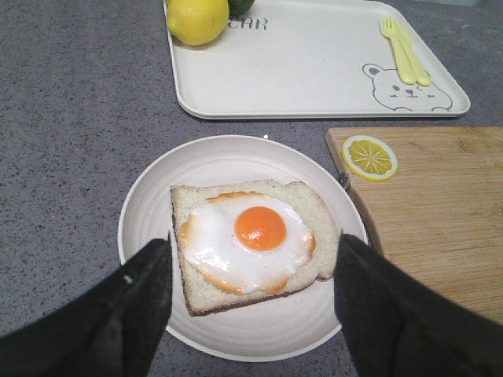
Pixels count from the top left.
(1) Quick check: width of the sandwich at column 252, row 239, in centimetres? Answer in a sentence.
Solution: The real-world width of the sandwich at column 252, row 239 is close to 13.5 centimetres.
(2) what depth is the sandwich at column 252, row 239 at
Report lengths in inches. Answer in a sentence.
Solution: The distance between the lens and the sandwich at column 252, row 239 is 11.8 inches.
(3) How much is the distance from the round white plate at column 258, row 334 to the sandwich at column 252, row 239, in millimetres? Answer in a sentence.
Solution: Measured in 3D, the distance from the round white plate at column 258, row 334 to the sandwich at column 252, row 239 is 67 millimetres.
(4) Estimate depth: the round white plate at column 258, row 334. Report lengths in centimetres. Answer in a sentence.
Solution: The round white plate at column 258, row 334 sits 27.7 centimetres from the camera.
